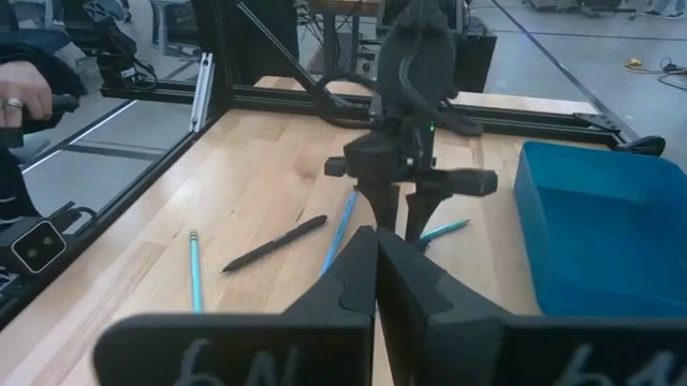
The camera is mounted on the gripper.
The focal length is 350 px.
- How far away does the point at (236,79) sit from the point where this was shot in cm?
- 70.1 cm.
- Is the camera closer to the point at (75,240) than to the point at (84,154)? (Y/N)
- Y.
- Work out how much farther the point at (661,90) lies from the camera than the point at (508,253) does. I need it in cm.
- 256.5 cm.
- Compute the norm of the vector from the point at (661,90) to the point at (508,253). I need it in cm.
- 374.6 cm.
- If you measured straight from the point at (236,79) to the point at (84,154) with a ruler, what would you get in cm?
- 209.4 cm.
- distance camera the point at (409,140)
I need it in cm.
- 32.7 cm.
